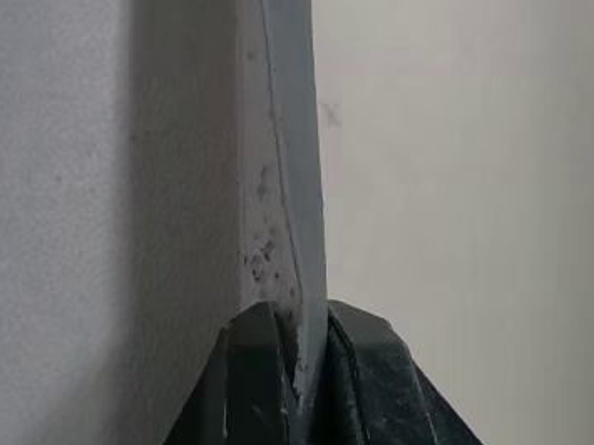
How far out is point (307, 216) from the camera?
0.263ft

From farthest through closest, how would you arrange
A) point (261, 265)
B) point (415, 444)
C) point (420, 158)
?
1. point (420, 158)
2. point (261, 265)
3. point (415, 444)

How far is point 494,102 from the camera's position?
14.1 cm

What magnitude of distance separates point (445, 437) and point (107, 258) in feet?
0.20

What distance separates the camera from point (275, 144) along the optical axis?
8.4 centimetres

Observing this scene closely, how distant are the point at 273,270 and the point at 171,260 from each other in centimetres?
2.6

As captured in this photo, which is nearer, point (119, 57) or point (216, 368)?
point (216, 368)

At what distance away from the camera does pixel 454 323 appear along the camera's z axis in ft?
0.41

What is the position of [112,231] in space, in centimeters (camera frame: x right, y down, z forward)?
(-3.0, 0.2, 10.6)

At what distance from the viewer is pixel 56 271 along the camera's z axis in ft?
0.33

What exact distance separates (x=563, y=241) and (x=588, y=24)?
0.05 m

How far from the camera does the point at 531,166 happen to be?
0.14 metres

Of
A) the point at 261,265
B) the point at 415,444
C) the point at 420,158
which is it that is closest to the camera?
the point at 415,444

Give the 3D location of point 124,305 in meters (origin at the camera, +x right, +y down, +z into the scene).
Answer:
(-0.027, 0.013, 0.102)

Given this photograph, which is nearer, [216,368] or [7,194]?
[216,368]

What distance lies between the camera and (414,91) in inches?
5.39

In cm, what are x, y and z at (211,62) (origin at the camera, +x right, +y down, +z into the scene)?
(-1.6, -2.9, 12.2)

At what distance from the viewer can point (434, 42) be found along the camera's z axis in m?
0.14

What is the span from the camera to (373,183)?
128 millimetres

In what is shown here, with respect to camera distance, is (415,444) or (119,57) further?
(119,57)

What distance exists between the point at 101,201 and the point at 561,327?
0.09m

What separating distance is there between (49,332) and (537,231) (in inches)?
3.76

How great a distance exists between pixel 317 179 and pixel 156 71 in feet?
0.17
